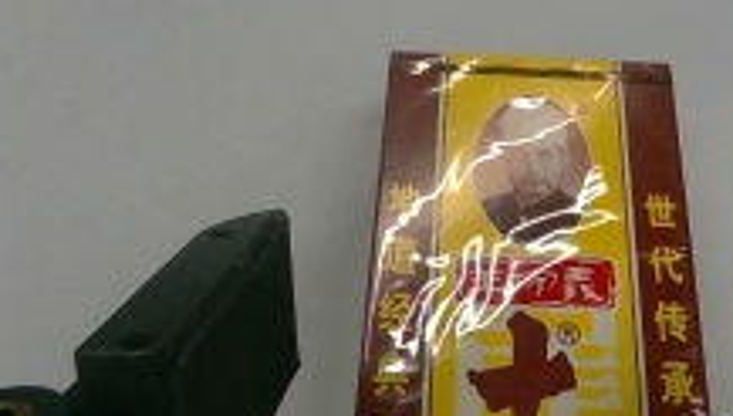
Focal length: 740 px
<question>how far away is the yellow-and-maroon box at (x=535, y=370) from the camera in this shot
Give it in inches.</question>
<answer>approx. 4.7 inches</answer>
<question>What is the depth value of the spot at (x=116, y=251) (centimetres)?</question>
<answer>approx. 16.4 centimetres</answer>
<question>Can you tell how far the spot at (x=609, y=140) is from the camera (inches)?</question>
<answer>approx. 5.4 inches</answer>
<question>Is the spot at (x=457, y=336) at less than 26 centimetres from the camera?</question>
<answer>yes</answer>
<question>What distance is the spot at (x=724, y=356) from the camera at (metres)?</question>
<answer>approx. 0.140 metres</answer>
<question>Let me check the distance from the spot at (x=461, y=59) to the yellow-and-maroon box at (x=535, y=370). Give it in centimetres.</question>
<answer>approx. 6.5 centimetres</answer>
